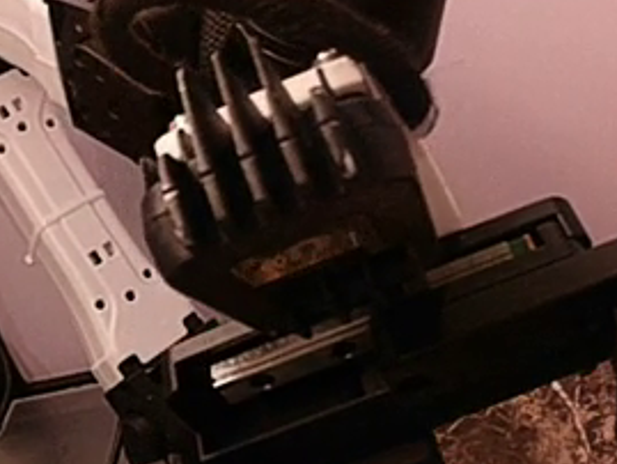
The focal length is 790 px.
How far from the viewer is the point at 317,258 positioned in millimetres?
131

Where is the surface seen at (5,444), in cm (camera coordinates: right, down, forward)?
(-27.8, 18.4, 66.1)

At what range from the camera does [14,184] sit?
435mm

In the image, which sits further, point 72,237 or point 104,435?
point 104,435

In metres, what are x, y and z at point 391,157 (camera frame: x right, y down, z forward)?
(0.011, -0.010, 0.106)

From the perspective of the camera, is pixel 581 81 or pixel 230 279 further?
pixel 581 81

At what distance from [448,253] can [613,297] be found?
0.121ft

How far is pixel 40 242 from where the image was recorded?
1.443 feet

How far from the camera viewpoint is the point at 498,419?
54.2 centimetres

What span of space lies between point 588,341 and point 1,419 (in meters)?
0.655

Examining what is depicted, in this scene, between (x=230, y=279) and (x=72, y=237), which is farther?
(x=72, y=237)

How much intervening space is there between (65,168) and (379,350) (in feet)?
1.085

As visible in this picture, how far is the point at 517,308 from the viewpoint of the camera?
6.08 inches

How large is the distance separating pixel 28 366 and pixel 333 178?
0.697 meters

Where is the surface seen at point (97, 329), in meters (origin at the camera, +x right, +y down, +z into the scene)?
(-0.119, 0.052, 0.429)

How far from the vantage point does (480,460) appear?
0.512m

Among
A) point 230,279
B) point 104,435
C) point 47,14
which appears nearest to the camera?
point 230,279

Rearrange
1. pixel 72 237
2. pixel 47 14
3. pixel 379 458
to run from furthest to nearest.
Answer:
pixel 72 237
pixel 47 14
pixel 379 458

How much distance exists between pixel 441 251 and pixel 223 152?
3.03 inches

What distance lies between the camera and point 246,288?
129mm

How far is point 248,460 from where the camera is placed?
182 millimetres

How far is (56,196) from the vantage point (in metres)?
0.439

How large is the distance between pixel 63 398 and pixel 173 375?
57.4cm
